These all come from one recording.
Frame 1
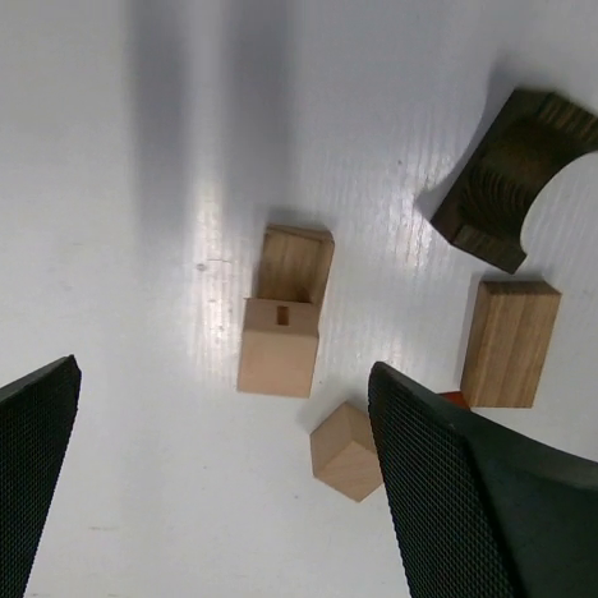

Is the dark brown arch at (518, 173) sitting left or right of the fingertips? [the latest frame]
Right.

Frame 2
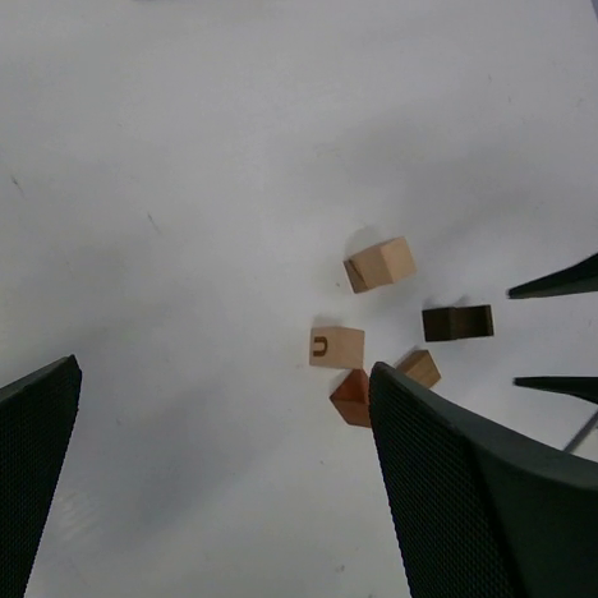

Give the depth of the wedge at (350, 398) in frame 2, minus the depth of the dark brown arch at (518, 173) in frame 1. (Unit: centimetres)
19.4 cm.

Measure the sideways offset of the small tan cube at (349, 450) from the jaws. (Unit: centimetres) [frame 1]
Right 5.6 cm.

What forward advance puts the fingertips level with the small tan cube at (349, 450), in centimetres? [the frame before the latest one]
1.7 cm.

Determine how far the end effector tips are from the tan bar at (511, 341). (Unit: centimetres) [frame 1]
14.4 cm.

